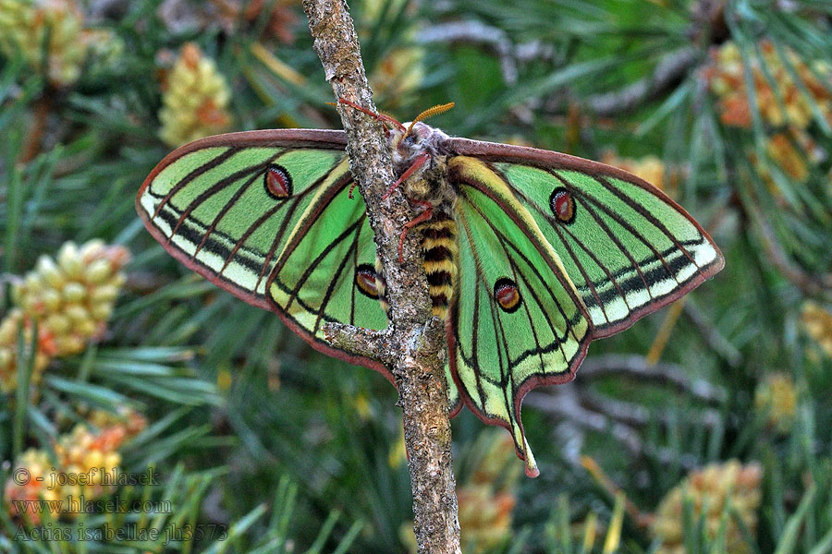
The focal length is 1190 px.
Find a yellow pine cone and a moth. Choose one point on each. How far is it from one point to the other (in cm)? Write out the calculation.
Yellow pine cone: pixel (73, 293), depth: about 20.0 cm
Moth: pixel (473, 232), depth: about 17.6 cm
Difference in the image plane: about 6.7 cm
Depth difference = 20.0 - 17.6 = 2.4 cm
Total distance = sqrt(difference in the image plane^2 + depth difference^2) = sqrt(6.7^2 + 2.4^2) = 7.1 cm
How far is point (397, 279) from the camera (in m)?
0.144
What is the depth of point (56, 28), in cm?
23.5
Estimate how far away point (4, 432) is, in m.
0.200
